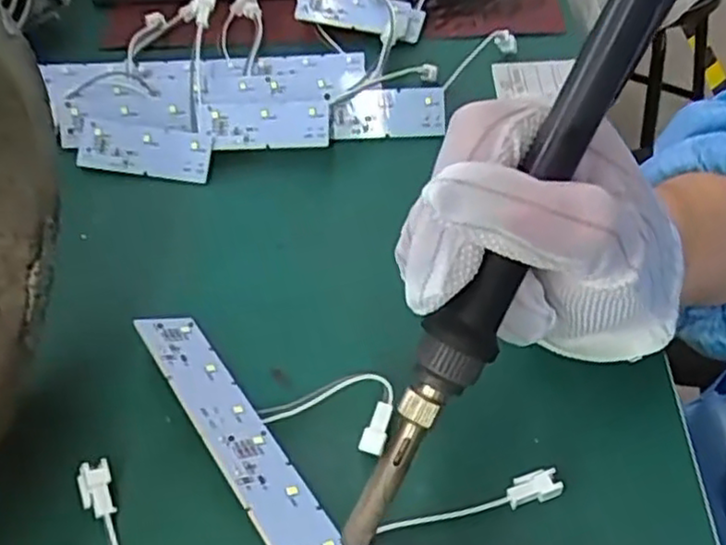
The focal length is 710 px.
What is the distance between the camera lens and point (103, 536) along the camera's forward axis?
25.0 centimetres

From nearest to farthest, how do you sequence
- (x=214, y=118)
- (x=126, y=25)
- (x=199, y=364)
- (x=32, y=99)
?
(x=32, y=99), (x=199, y=364), (x=214, y=118), (x=126, y=25)

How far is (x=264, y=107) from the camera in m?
0.37

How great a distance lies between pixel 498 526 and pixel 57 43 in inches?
15.32

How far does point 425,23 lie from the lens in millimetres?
443

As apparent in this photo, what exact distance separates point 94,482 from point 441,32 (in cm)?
32.1

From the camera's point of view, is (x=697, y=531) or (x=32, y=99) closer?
(x=697, y=531)

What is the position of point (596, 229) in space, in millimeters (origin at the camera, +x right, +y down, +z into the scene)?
(59, -11, 174)

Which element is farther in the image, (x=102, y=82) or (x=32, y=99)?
(x=102, y=82)

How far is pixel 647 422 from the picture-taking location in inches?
9.61

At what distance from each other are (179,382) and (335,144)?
0.511ft

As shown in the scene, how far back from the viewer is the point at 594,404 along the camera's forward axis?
25.0 cm

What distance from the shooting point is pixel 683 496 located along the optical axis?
9.05 inches

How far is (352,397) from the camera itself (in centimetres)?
27.0

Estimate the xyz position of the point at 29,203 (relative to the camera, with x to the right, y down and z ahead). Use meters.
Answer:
(-0.120, -0.024, 0.276)

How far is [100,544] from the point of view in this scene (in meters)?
0.25

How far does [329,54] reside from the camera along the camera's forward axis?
1.347ft

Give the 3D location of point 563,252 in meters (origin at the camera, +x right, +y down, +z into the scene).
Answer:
(0.051, -0.005, 0.176)

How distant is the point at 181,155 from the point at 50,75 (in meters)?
0.10

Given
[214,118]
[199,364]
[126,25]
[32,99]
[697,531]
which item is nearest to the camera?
[697,531]

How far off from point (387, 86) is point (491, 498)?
224mm

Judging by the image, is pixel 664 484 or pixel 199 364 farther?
pixel 199 364
